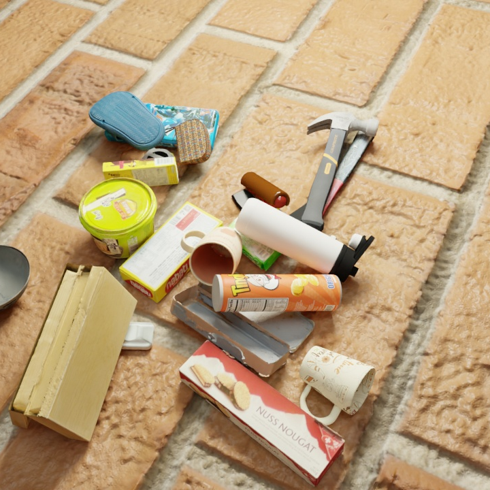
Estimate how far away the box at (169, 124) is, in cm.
138.6
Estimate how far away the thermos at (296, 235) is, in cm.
111.5
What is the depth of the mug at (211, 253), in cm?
110.8
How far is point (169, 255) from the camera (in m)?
1.151
